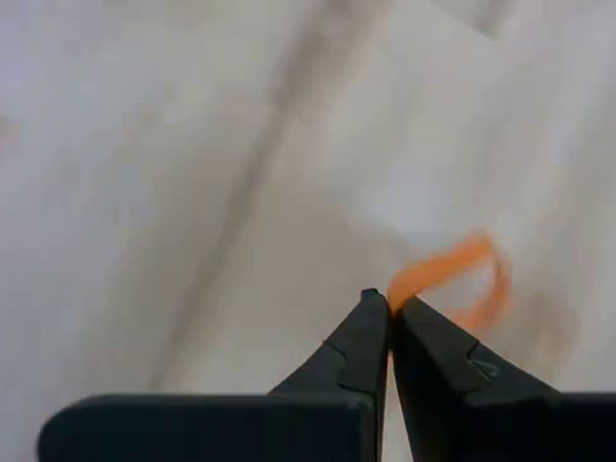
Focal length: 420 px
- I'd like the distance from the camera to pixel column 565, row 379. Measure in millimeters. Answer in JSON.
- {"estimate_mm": 158}
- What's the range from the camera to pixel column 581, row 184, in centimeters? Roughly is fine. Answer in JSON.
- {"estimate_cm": 16}
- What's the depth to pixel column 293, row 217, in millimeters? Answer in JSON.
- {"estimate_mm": 153}
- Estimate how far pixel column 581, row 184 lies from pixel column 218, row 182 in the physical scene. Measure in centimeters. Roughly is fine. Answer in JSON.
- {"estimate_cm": 14}
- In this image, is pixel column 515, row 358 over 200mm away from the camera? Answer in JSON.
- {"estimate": false}
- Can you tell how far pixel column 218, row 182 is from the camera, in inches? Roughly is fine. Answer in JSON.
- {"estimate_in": 6}
